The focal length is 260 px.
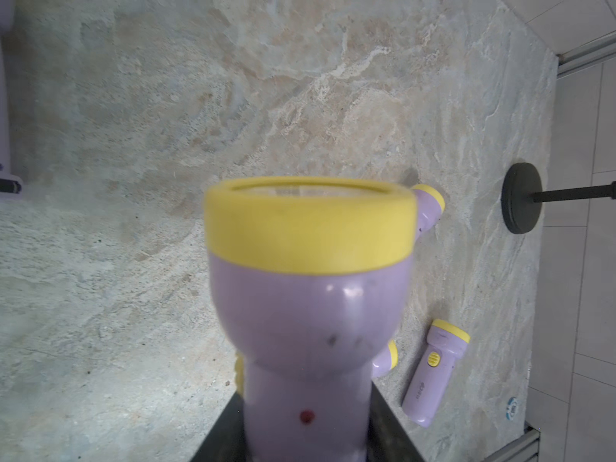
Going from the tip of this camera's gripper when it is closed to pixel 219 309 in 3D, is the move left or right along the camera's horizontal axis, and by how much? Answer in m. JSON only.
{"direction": "left", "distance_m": 0.022}

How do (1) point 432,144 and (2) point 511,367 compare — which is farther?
(2) point 511,367

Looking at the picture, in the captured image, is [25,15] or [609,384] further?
[609,384]

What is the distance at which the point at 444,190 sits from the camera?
1.182 feet

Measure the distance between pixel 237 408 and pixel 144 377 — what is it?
0.15 m

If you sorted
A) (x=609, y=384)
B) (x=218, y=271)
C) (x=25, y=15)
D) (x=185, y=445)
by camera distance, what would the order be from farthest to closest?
(x=609, y=384), (x=185, y=445), (x=25, y=15), (x=218, y=271)

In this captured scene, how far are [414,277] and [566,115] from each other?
1.718 ft

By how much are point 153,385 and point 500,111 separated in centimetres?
57.1

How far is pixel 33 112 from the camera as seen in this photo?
0.519ft

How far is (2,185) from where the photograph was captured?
0.14 meters

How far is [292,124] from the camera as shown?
244 mm

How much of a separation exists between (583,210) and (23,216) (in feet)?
2.64

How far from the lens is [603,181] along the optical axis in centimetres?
49.6

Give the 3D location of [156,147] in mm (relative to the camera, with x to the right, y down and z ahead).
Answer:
(-111, -56, 190)

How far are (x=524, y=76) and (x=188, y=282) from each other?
62.1 cm

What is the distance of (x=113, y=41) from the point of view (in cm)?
17.8

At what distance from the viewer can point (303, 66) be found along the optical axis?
0.25 meters

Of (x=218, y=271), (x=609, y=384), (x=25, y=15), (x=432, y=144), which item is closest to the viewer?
(x=218, y=271)

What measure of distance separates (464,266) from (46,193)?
0.47 m

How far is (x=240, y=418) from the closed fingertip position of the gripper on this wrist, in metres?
0.03

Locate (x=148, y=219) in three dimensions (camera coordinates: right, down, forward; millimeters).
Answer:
(-116, -7, 188)

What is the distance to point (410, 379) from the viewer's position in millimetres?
338

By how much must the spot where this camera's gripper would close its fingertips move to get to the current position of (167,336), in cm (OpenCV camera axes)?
(-10.7, 2.1, 10.1)

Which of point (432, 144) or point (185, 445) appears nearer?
point (185, 445)

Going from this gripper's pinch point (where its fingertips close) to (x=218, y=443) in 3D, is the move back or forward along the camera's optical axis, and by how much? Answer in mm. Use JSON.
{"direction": "back", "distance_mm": 27}

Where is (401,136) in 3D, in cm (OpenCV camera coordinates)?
(11.2, -10.5, 31.6)

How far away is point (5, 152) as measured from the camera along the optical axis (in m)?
0.14
